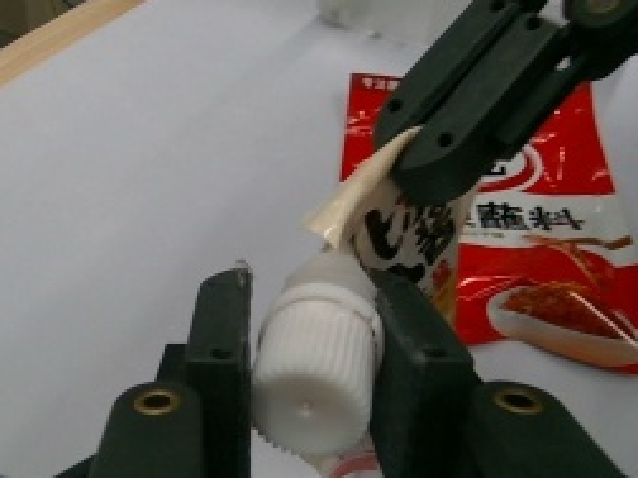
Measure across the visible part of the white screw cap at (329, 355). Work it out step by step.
Real size ~ 1.8 cm
Opposite edges: (261, 342), (376, 364)
Apparent size = sqrt((376 - 261)**2 + (364 - 342)**2) = 117 px
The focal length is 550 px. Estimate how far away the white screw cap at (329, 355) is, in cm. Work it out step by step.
Depth = focal length * real size / apparent size = 550 * 1.8 / 117 = 8.5 cm
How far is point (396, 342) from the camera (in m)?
0.082
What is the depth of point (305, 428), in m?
0.084
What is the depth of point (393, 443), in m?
0.082
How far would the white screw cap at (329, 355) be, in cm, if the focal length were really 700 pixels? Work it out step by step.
Depth = focal length * real size / apparent size = 700 * 1.8 / 117 = 10.8 cm
